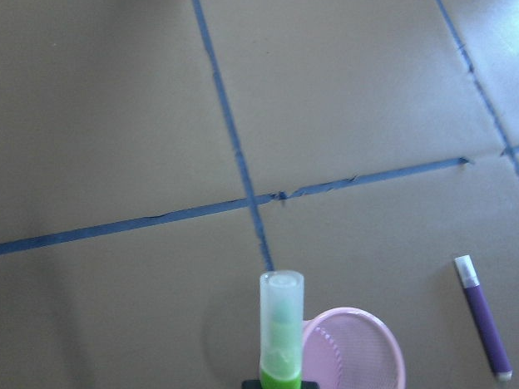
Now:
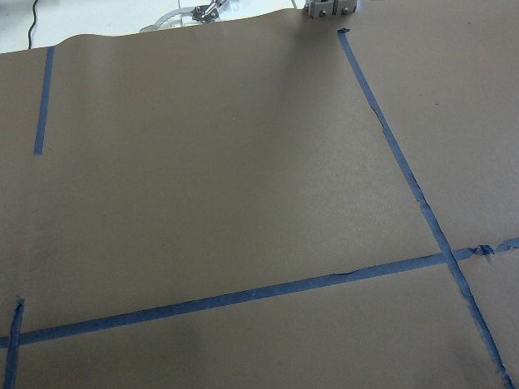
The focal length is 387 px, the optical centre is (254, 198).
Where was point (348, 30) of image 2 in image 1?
out of view
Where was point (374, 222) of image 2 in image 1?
[192, 167]
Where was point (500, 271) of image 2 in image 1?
[290, 214]
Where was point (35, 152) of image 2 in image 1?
out of view
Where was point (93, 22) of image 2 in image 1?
out of view
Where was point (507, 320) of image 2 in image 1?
[288, 254]
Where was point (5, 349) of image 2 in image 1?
out of view
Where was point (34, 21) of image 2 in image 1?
out of view
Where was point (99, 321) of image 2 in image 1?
out of view
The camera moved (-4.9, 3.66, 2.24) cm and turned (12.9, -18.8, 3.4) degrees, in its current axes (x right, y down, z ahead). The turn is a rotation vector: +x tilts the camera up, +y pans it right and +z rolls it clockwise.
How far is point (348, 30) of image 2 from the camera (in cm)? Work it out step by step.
Same point in image 1: out of view, so can't triangulate
Estimated depth ≈ 53.7 cm
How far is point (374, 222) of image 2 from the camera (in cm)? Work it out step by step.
Same point in image 1: (192, 167)
Lens distortion: small
Corrected for the turn = (192, 167) rotated by (-12.9, 18.8, -3.4) degrees = (322, 255)
Disparity in x = 322 − 374 = -52 px
Pixels from centre = 322 − 254 = 68 px
Depth = (focal length × move right − pixels from centre × move ahead) ÷ disparity = (387 × (-4.9) − 68 × 2.24) ÷ (-52) = (-1896.3 − 152.32) ÷ (-52) = -2048.62 ÷ (-52) = 39.4 cm
